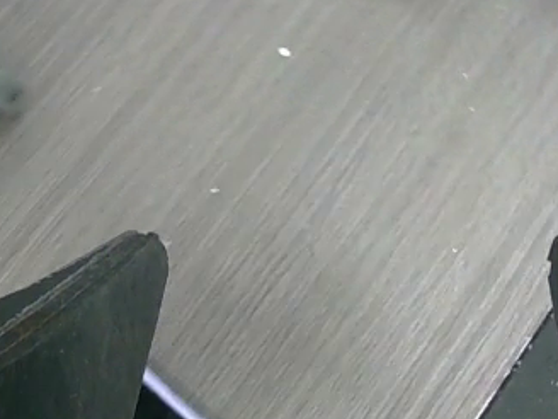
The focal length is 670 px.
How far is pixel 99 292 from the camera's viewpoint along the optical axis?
118mm

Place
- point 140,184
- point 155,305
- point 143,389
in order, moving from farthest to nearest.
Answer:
point 140,184 > point 143,389 > point 155,305

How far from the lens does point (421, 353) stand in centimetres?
32.7

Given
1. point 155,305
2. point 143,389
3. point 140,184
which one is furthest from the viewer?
point 140,184

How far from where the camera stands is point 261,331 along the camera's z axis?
0.330 metres

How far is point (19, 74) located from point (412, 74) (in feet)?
0.651

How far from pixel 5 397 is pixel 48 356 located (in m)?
0.012

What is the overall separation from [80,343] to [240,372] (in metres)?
0.225

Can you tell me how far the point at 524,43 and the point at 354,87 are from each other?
0.321 feet

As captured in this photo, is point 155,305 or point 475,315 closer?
point 155,305

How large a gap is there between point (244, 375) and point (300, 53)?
0.535 ft

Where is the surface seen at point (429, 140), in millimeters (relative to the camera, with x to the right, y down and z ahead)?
(79, -36, 340)

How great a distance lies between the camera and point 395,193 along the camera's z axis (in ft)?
1.106

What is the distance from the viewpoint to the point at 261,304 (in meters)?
0.332

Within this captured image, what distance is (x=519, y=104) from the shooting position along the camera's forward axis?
34.1 cm

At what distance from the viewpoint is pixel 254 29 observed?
13.71 inches

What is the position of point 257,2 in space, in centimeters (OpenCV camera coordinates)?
(-1.1, -10.9, 35.0)

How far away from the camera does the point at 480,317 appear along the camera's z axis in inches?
12.94

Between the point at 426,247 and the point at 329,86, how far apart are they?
3.82 inches

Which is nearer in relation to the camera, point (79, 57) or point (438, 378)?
point (438, 378)

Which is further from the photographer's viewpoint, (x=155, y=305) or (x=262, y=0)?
(x=262, y=0)

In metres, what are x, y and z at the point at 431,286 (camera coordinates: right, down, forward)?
(0.077, 0.039, 0.331)

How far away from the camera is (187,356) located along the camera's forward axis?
1.081 feet
